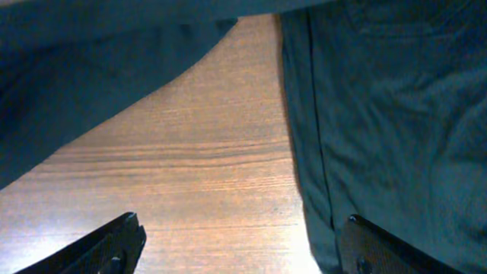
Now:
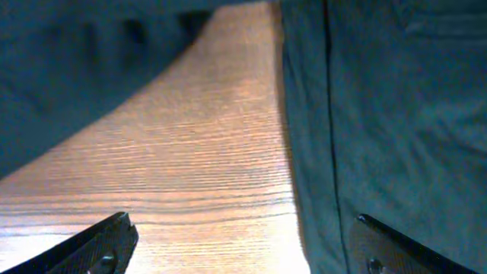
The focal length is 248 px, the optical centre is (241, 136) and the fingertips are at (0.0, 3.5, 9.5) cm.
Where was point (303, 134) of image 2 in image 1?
[296, 100]
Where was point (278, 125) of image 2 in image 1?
[279, 95]
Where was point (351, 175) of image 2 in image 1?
[328, 127]
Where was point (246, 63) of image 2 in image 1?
[258, 54]
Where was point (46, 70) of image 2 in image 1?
[124, 57]
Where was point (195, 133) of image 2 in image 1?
[223, 100]
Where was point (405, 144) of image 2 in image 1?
[363, 105]
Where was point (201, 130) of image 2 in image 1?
[226, 98]
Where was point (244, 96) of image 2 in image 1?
[257, 75]
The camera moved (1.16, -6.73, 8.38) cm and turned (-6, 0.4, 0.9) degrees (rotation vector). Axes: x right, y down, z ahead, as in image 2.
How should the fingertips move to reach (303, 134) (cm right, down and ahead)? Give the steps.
Match in image 1: (296, 100)
Lens distortion: small
Corrected for the turn = (296, 100) rotated by (6, -0.4, -0.9) degrees = (295, 72)
Shift in y = 72 - 134 = -62 px
Pixels from centre = 72 - 136 = -64 px
Depth = (focal length * move down - pixels from centre * move ahead) / shift = (248 * (-6.73) - (-64) * 8.38) / (-62) = (-1669.04 - (-536.32)) / (-62) = -1132.72 / (-62) = 18.3 cm
Right of the camera = (x - centre x) * depth / focal length = (303 - 241) * 18.3 / 248 = 4.6 cm
Down from the camera = (y - centre y) * depth / focal length = (134 - 136) * 18.3 / 248 = -0.1 cm
Offset = (right, down, depth) - fingertips = (4.6, -0.1, 18.3) - (0.0, 3.5, 9.5) = (4.6, -3.6, 8.8) cm
If I closed now, would that point be between the fingertips? no
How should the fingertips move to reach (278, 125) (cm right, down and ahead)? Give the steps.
Match in image 1: (279, 95)
Lens distortion: small
Corrected for the turn = (279, 95) rotated by (6, -0.4, -0.9) degrees = (277, 67)
Shift in y = 67 - 125 = -58 px
Pixels from centre = 67 - 136 = -69 px
Depth = (focal length * move down - pixels from centre * move ahead) / shift = (248 * (-6.73) - (-69) * 8.38) / (-58) = (-1669.04 - (-578.22)) / (-58) = -1090.82 / (-58) = 18.8 cm
Right of the camera = (x - centre x) * depth / focal length = (278 - 241) * 18.8 / 248 = 2.8 cm
Down from the camera = (y - centre y) * depth / focal length = (125 - 136) * 18.8 / 248 = -0.8 cm
Offset = (right, down, depth) - fingertips = (2.8, -0.8, 18.8) - (0.0, 3.5, 9.5) = (2.8, -4.3, 9.3) cm
If I closed now, would that point be between the fingertips? no
